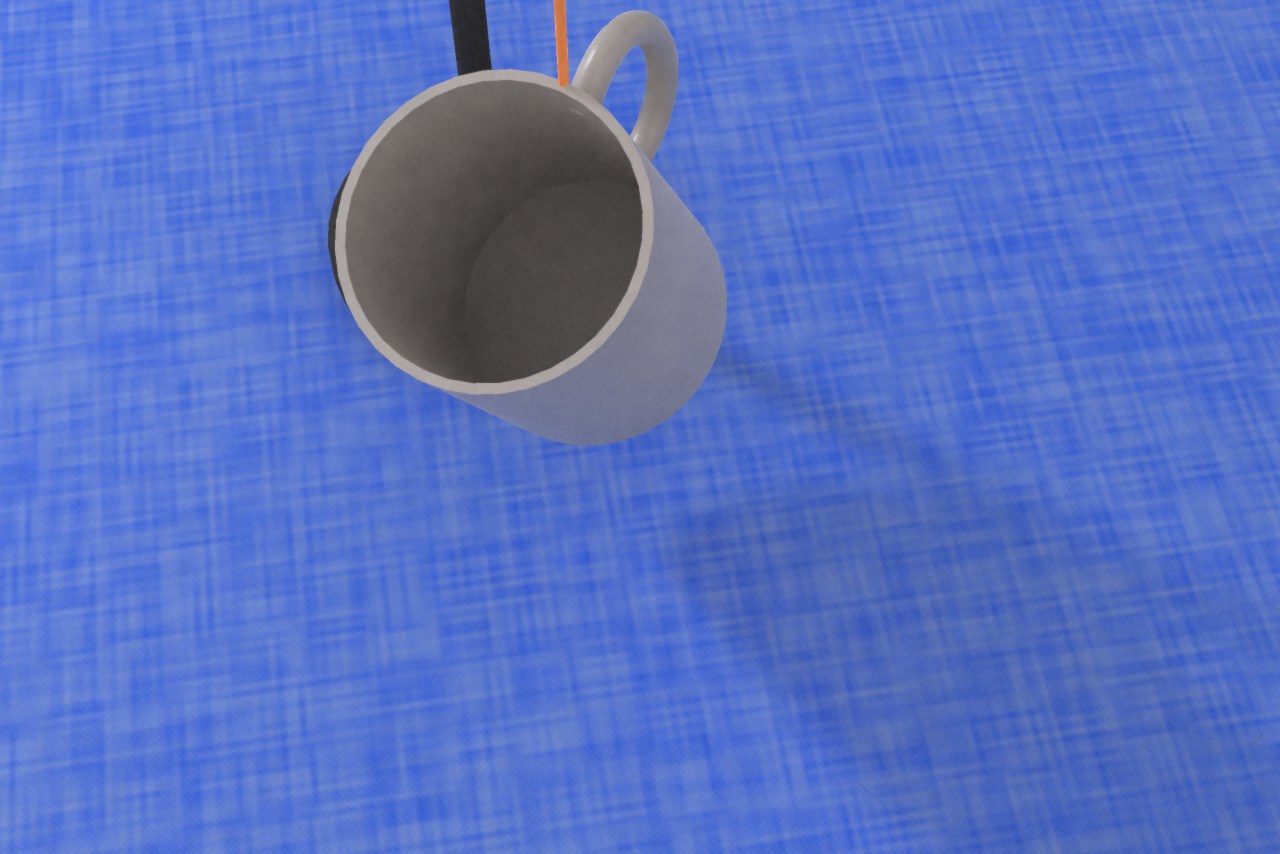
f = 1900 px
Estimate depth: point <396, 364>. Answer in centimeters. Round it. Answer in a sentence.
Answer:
The camera is 52 centimetres from point <396, 364>.
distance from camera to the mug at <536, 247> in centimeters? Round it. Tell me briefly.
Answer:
Somewhere near 62 centimetres.
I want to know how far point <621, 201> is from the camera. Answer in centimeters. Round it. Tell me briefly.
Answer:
Depth: 62 centimetres.
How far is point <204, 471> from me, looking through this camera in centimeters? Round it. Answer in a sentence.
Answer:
The depth is 66 centimetres.
